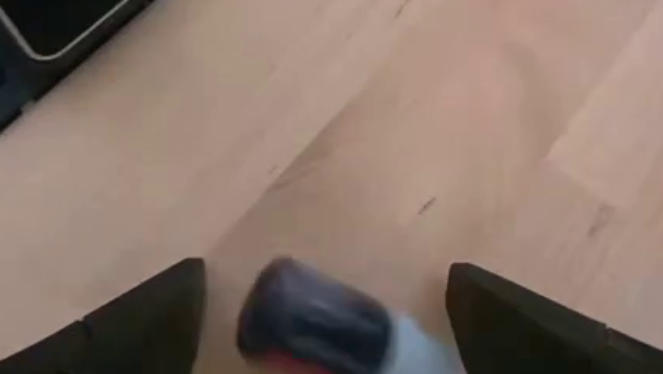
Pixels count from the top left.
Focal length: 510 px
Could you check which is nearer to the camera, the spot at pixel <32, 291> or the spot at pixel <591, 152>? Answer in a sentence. Of the spot at pixel <32, 291> and the spot at pixel <591, 152>, the shallower in depth is the spot at pixel <32, 291>.
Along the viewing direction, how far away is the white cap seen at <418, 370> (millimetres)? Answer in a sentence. The z-distance from the camera to the white cap seen at <418, 370> is 102 millimeters.
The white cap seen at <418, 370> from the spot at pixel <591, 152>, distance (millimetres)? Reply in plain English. Straight-line distance, the white cap seen at <418, 370> to the spot at pixel <591, 152>: 70 millimeters.
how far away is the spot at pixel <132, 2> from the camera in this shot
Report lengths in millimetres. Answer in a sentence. The spot at pixel <132, 2> lies at roughly 117 millimeters from the camera.
